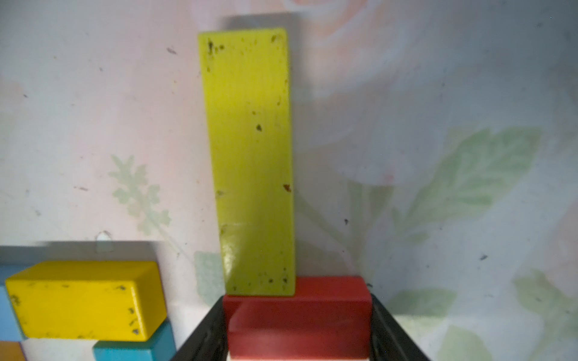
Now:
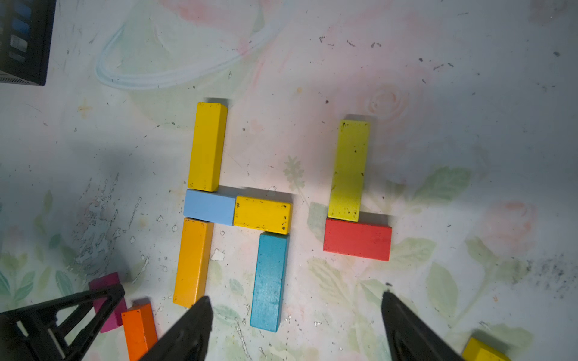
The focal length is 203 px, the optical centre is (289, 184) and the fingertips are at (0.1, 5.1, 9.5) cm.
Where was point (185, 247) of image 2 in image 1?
out of view
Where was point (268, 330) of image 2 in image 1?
out of view
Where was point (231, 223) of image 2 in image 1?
[21, 336]
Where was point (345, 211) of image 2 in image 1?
[262, 280]
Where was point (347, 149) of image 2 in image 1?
[235, 125]
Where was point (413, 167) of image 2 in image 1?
[410, 142]
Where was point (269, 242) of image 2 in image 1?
[117, 358]
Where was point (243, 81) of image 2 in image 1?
out of view
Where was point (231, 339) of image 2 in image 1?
out of view
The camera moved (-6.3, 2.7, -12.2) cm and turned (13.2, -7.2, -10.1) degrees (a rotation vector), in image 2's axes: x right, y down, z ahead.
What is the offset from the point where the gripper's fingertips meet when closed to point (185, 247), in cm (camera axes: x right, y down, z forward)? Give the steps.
In image 1: out of view, so can't triangulate
Estimated depth ~ 22.5 cm
Right of the camera ~ -11.5 cm
Down from the camera ~ 6.5 cm
From the fingertips = (right, down, depth) - fingertips = (-11.5, 6.5, 22.5) - (0.1, 5.1, 9.5) = (-11.6, 1.4, 13.0) cm
Would closing now pinch that exact spot? no
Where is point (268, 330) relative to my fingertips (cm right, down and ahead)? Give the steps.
In image 1: out of view, so can't triangulate
Estimated depth ~ 20.6 cm
Right of the camera ~ -2.1 cm
Down from the camera ~ 13.8 cm
From the fingertips = (right, down, depth) - fingertips = (-2.1, 13.8, 20.6) - (0.1, 5.1, 9.5) = (-2.2, 8.7, 11.1) cm
Would closing now pinch that exact spot? no
